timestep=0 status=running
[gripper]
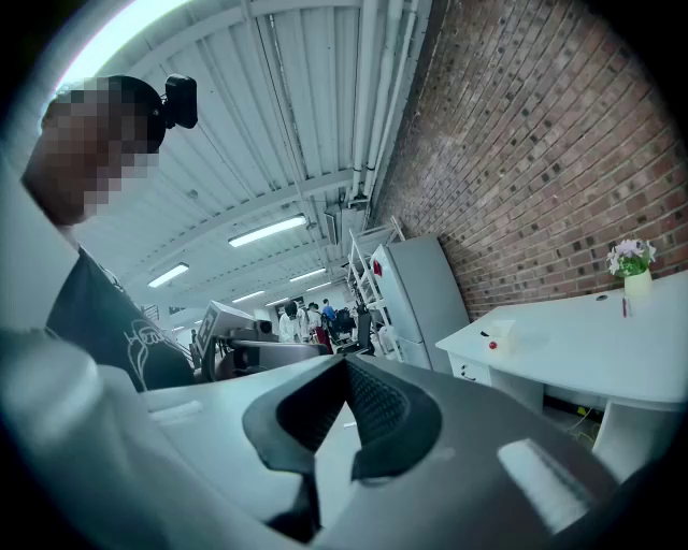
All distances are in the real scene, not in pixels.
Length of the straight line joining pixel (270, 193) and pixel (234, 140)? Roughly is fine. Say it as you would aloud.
eighty-six centimetres

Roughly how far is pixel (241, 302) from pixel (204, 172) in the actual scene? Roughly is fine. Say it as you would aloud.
three hundred fifty-four centimetres

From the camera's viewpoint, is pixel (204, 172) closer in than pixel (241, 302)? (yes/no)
yes

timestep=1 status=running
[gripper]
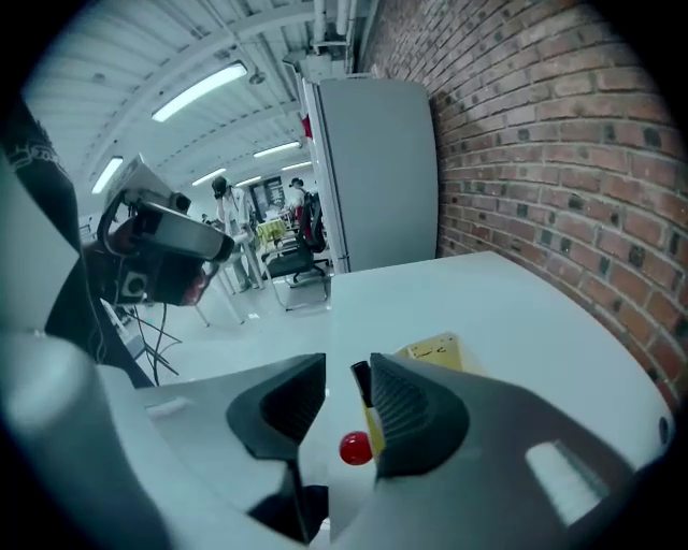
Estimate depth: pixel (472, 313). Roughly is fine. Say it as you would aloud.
twenty-seven centimetres

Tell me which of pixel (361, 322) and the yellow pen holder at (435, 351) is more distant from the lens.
pixel (361, 322)

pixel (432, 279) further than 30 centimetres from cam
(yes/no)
yes

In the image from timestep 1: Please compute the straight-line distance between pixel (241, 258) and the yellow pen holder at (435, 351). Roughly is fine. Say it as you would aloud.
two hundred fifty-seven centimetres

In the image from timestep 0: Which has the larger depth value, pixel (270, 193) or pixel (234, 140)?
pixel (270, 193)

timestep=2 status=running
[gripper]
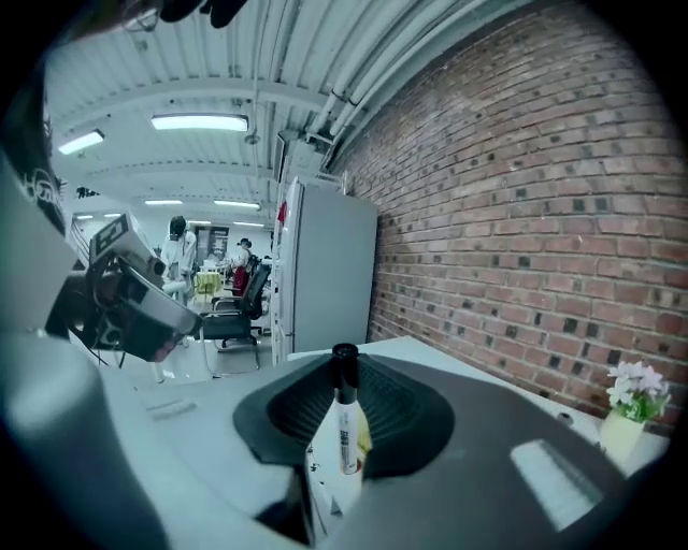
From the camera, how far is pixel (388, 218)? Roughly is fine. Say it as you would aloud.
one hundred centimetres

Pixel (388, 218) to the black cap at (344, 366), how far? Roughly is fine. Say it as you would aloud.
one hundred four centimetres

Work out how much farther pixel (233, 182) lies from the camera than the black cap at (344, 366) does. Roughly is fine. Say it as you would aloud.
two hundred seventy-seven centimetres

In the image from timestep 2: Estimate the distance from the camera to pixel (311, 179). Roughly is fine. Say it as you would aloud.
one hundred forty centimetres

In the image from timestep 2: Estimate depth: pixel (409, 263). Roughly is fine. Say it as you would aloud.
eighty-three centimetres

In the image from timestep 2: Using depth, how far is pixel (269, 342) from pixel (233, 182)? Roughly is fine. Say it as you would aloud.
three hundred thirty-six centimetres

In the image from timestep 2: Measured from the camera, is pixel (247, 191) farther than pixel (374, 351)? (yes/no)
yes

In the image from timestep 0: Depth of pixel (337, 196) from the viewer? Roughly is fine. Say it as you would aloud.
two hundred fifty-five centimetres

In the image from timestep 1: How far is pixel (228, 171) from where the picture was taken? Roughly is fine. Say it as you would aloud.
three hundred nineteen centimetres

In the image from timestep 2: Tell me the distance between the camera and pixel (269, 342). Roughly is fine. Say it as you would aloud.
two hundred centimetres

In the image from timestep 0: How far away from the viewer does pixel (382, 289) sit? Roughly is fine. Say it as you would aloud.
one hundred sixty centimetres

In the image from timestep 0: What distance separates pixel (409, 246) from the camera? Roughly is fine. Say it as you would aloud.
one hundred twenty-nine centimetres

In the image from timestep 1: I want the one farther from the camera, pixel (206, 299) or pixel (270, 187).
pixel (270, 187)

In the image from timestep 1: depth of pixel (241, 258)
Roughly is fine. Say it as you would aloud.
two hundred fourteen centimetres

